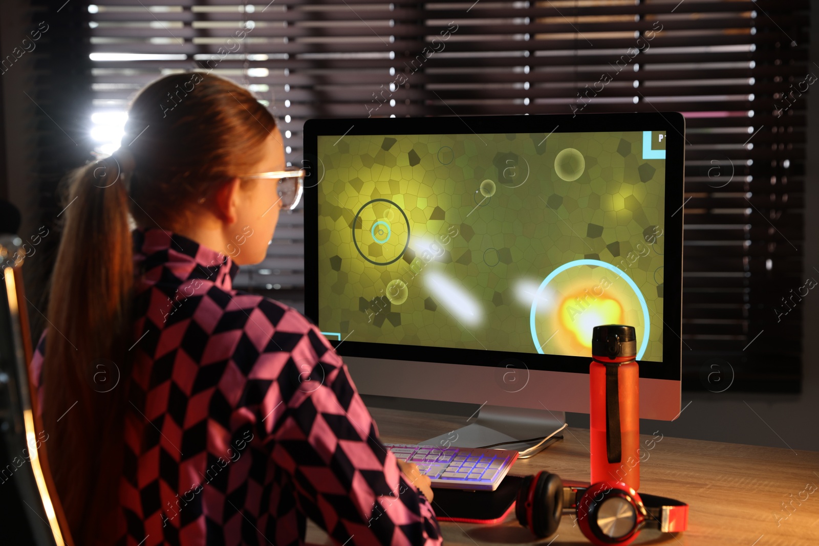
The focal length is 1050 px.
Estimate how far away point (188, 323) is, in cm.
117.7
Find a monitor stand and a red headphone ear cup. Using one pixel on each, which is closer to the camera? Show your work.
Monitor stand: pixel (504, 430), depth ≈ 174.9 cm
Red headphone ear cup: pixel (546, 505), depth ≈ 131.7 cm
Comparison: 131.7 < 174.9
Answer: red headphone ear cup
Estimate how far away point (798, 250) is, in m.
2.137
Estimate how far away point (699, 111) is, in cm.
221.7
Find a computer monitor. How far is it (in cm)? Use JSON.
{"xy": [496, 256], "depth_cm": 164.4}
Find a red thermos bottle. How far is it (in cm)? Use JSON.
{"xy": [615, 405], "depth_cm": 143.6}
